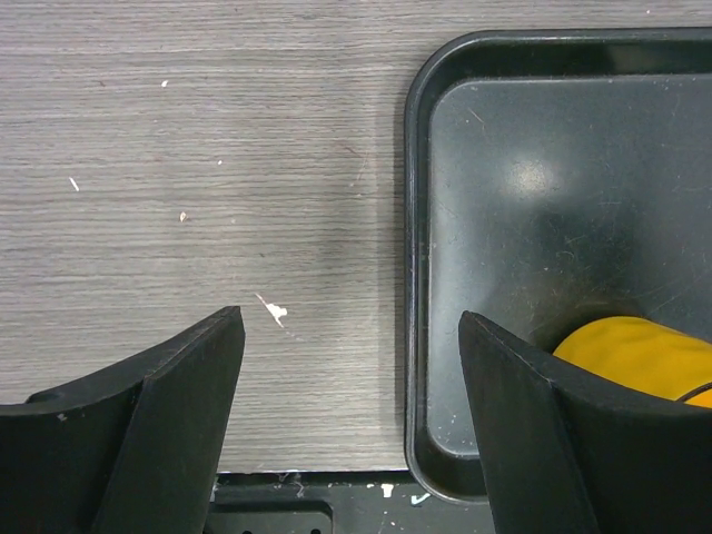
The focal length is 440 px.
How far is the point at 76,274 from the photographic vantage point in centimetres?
22.9

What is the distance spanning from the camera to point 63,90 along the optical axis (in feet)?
0.692

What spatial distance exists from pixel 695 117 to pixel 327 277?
0.681ft

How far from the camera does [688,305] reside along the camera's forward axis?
242mm

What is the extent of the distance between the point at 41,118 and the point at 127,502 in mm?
213

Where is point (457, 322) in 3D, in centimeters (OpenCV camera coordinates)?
(5.6, 2.9, 24.0)

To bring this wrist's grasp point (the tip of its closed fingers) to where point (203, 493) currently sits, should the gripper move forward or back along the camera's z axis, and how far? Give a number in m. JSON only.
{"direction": "back", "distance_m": 0.039}

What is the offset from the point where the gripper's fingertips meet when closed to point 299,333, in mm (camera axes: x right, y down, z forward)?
(-29, 18, 90)

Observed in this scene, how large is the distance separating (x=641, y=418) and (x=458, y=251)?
0.180 metres

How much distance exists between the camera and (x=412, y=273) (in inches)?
8.27

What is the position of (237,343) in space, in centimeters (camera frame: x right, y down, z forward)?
(-3.8, 2.4, 14.1)

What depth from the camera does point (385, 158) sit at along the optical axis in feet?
0.729

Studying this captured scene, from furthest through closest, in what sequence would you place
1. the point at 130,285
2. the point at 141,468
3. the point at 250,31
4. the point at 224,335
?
the point at 130,285 → the point at 250,31 → the point at 224,335 → the point at 141,468

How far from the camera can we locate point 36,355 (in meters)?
0.237

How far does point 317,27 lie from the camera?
20.9 centimetres

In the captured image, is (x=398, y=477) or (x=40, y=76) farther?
(x=398, y=477)

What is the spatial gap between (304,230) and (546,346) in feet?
0.490

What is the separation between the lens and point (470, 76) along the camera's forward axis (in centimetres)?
21.2

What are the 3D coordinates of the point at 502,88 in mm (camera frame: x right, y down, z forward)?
(73, -90, 216)

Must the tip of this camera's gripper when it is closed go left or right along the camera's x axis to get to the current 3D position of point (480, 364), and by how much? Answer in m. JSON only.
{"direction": "right", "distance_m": 0.037}

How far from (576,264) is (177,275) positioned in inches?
8.45

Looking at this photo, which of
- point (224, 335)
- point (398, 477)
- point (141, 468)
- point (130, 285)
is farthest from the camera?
point (398, 477)

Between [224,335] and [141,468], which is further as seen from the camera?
[224,335]

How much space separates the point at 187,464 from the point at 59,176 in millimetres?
187

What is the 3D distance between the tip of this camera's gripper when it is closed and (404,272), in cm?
6.9

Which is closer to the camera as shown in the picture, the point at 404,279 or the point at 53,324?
the point at 404,279

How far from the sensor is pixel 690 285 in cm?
23.9
